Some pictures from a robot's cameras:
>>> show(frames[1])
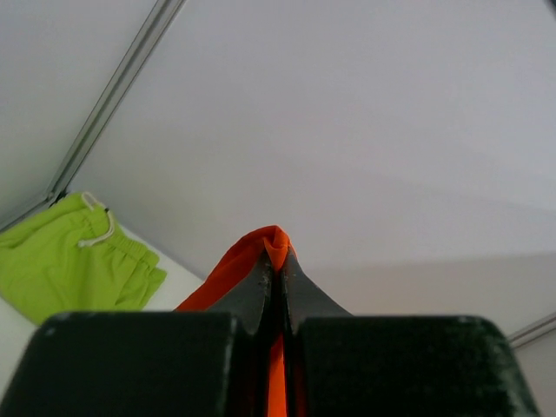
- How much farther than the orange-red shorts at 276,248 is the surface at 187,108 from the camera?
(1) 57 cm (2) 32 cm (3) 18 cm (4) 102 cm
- (1) 57 cm
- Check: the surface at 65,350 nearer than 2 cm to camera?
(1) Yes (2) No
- (2) No
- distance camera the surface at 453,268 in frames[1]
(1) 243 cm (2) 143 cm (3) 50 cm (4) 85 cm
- (4) 85 cm
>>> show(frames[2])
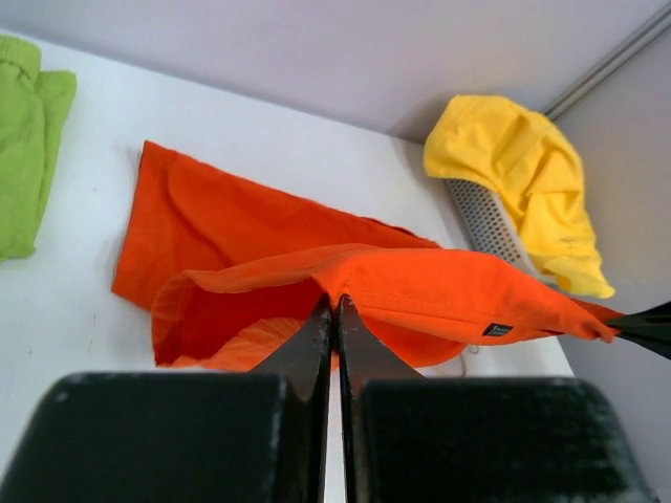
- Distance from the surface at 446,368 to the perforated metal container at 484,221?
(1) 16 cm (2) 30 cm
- (2) 30 cm
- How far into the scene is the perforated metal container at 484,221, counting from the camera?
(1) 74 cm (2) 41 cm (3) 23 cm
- (1) 74 cm
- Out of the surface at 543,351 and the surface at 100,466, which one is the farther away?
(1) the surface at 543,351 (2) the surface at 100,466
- (1) the surface at 543,351
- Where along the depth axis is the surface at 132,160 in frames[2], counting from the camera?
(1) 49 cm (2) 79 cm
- (1) 49 cm
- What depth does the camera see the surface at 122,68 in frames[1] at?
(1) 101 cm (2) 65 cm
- (2) 65 cm
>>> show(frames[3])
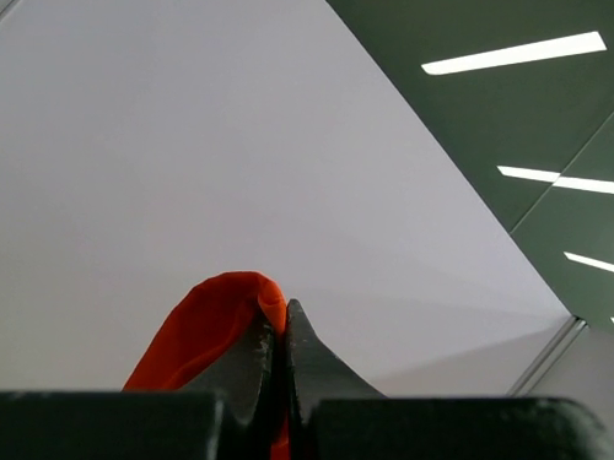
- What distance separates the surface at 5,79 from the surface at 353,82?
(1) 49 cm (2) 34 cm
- (1) 49 cm
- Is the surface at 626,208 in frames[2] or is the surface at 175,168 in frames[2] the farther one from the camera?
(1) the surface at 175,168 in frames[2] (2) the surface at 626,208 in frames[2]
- (2) the surface at 626,208 in frames[2]
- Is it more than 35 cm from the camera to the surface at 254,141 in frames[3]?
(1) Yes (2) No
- (1) Yes
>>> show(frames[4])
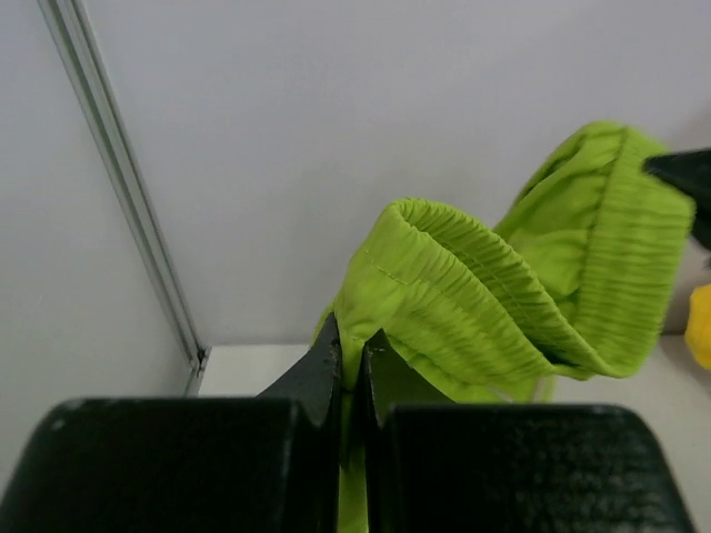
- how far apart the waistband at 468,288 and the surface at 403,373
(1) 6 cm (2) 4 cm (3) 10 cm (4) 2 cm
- (1) 6 cm
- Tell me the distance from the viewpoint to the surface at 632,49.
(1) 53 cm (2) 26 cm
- (1) 53 cm
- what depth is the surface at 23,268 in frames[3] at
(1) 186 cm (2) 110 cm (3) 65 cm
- (3) 65 cm
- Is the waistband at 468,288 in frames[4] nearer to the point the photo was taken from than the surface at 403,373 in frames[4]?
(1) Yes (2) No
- (2) No
